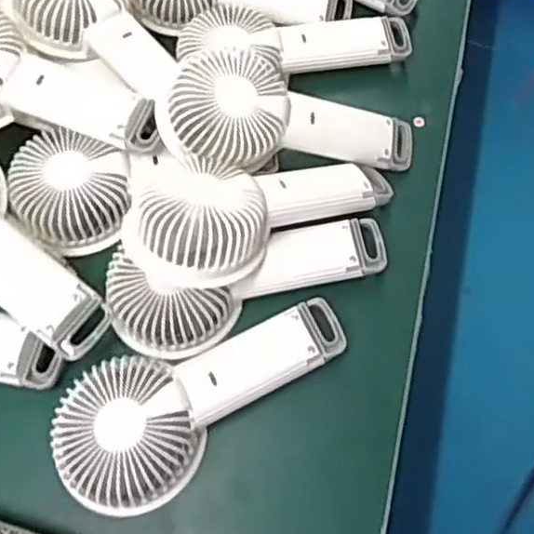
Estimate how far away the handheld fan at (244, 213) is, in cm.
45.3
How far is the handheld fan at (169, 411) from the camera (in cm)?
41.8
